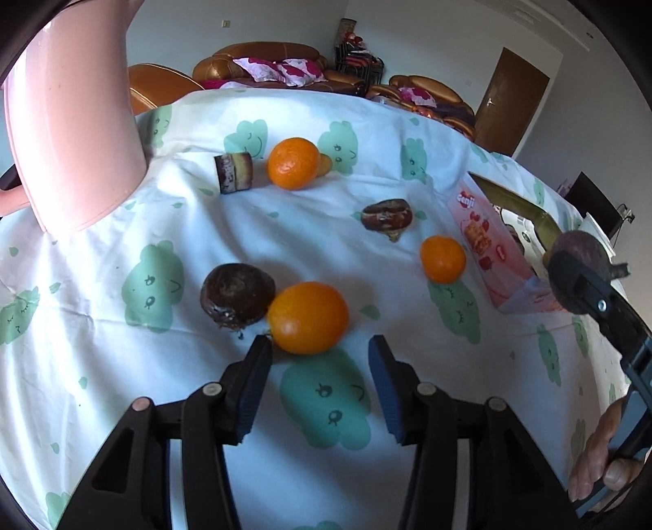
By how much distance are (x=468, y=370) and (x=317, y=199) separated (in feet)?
0.578

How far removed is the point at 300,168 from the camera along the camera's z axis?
186mm

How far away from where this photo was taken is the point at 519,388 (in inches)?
5.05

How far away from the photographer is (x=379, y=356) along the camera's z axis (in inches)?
3.76

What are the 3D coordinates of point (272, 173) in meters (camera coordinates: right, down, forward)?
(-0.037, -0.087, 0.190)

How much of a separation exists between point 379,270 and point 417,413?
0.379 ft

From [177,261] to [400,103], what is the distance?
11.356 feet

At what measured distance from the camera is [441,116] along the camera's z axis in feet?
8.085

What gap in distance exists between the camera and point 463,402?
67 mm

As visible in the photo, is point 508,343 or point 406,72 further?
point 406,72

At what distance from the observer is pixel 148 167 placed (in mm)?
203

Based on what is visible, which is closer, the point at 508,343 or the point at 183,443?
the point at 183,443

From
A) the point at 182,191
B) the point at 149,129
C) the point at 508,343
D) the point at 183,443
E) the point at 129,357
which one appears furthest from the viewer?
the point at 149,129

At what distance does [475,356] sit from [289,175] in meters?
0.194

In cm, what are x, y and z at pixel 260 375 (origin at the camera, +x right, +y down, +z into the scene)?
(-2.3, 3.8, 9.2)

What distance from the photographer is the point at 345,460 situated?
96mm

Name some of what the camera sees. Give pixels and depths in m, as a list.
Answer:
- cloud-print cloth [367,135]: 0.237 m

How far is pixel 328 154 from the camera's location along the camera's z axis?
241 mm
